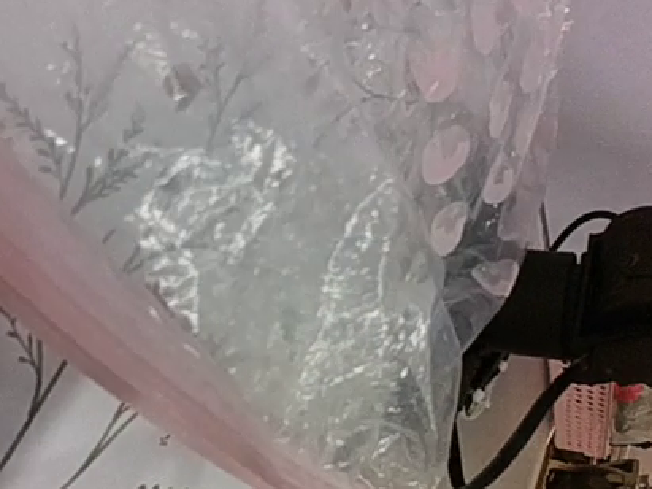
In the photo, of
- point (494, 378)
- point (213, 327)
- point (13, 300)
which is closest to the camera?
point (13, 300)

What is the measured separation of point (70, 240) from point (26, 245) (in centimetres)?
1.1

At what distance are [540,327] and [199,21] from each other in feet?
0.728

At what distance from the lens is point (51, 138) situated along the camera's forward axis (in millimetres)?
105

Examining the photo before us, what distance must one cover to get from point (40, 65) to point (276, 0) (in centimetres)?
9.0

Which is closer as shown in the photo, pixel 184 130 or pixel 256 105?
pixel 184 130

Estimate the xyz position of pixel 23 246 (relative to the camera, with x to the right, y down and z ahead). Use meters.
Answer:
(-0.062, 0.000, 0.099)

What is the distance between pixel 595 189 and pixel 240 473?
1.496 feet

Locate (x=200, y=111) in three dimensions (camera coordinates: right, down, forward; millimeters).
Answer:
(-34, -36, 142)

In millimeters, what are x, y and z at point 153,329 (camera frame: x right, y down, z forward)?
(-43, 21, 130)

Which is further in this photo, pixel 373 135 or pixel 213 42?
pixel 373 135

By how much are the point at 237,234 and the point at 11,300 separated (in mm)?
71

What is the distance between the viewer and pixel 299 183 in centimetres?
18.1

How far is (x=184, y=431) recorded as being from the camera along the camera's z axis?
14.1cm

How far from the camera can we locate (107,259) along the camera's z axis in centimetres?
11.8

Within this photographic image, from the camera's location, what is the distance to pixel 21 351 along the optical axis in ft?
0.329

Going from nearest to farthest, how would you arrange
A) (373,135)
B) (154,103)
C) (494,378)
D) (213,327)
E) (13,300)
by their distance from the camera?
(13,300) → (154,103) → (213,327) → (373,135) → (494,378)

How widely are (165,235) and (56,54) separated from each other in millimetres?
53

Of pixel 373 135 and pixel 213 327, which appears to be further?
pixel 373 135

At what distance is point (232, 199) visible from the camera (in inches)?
6.06

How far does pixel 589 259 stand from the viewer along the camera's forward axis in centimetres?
26.2

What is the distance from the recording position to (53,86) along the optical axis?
0.104 meters

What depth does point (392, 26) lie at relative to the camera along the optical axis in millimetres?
235
